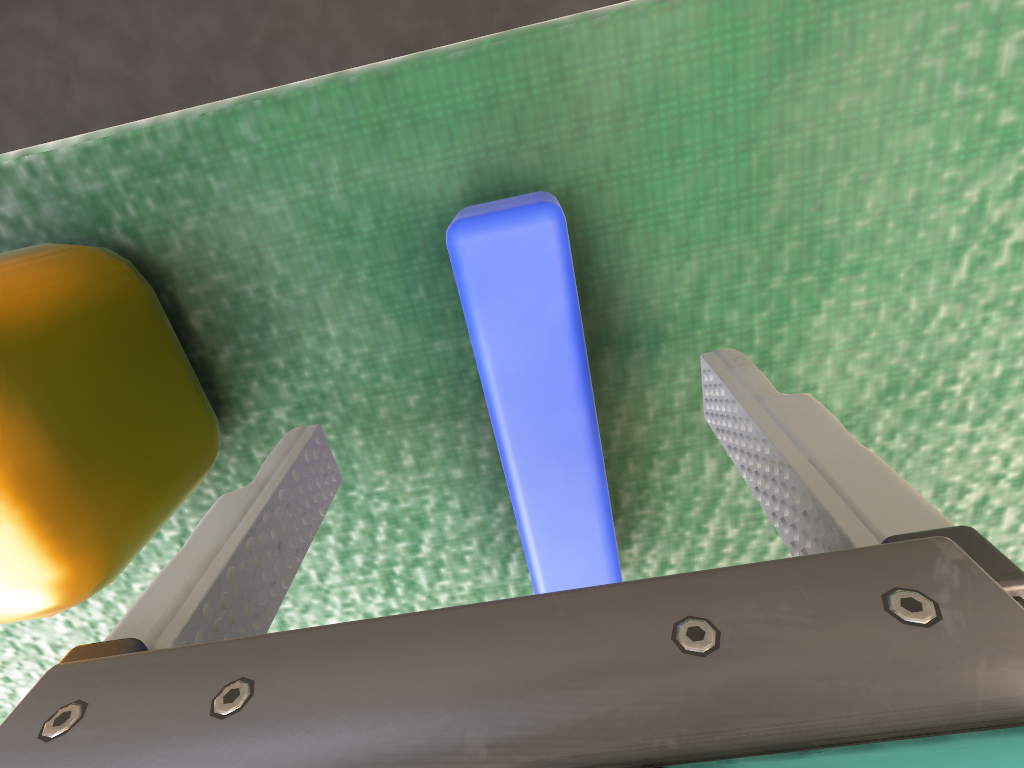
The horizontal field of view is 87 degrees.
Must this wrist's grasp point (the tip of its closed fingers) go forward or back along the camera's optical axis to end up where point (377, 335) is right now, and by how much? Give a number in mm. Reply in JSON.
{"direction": "forward", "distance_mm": 19}

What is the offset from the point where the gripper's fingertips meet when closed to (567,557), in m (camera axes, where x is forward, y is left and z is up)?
(0.019, -0.018, -0.045)

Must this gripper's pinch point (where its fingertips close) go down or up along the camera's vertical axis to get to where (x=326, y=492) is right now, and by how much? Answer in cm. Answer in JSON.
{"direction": "down", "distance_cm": 1.9}

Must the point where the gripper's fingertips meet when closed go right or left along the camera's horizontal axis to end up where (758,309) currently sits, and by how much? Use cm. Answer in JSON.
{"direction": "right", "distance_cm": 7.6}

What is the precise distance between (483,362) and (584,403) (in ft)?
0.098

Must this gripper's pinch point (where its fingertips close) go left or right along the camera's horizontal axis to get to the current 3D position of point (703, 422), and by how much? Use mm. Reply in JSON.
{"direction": "right", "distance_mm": 65}

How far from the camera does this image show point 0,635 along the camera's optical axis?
232 mm

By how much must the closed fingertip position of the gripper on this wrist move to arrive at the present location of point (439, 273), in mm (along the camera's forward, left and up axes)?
(11, 21, 43)

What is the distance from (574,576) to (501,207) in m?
0.115

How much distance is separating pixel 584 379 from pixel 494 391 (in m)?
0.024

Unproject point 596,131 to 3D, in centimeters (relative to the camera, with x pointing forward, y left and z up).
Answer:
(14.6, -2.3, 6.8)

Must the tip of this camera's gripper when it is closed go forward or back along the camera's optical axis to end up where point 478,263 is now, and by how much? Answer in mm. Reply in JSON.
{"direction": "back", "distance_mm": 21}

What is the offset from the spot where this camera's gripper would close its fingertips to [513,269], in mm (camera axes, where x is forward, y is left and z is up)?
(-20, -1, 38)

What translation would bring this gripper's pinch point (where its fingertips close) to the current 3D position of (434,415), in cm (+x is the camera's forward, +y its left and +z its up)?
(3.2, 2.6, -0.1)

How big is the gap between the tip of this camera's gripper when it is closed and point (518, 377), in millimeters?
14

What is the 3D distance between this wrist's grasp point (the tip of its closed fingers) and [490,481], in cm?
5.0

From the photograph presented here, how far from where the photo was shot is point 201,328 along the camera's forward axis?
171 mm

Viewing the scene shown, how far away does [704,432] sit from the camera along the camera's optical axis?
186 mm

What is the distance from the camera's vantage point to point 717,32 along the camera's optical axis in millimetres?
136

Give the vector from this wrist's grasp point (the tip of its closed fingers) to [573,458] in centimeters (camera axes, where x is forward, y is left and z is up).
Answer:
(0.3, -1.8, -1.1)
